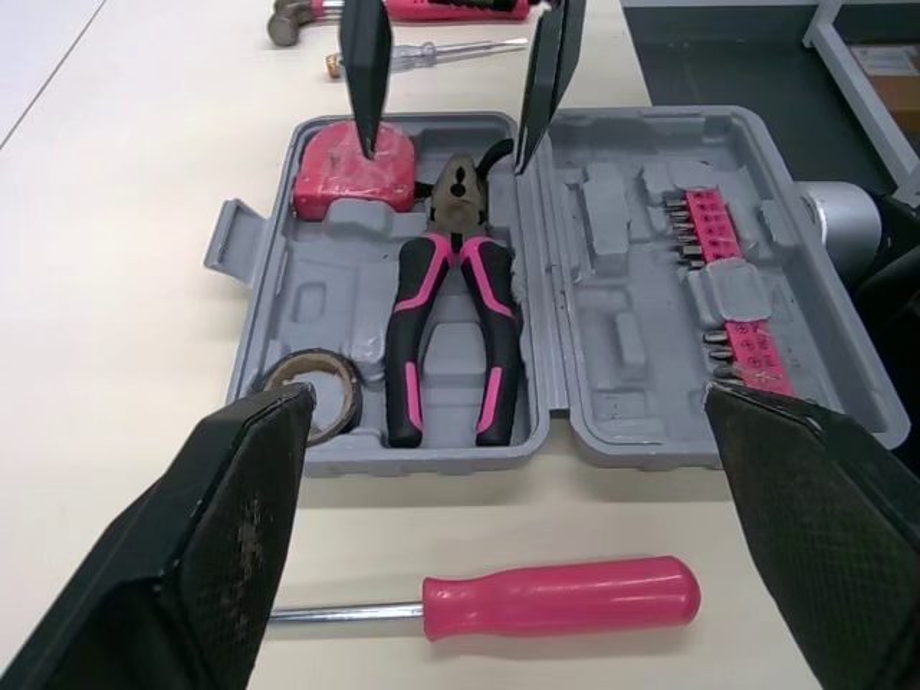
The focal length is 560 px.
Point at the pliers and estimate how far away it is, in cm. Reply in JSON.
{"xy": [454, 240], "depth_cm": 25.8}
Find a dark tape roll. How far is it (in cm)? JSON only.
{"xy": [298, 362], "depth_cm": 22.5}
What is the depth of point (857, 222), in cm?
33.1
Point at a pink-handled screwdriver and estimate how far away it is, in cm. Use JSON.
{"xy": [640, 592], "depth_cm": 17.2}
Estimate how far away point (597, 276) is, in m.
0.247
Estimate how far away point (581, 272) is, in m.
0.248
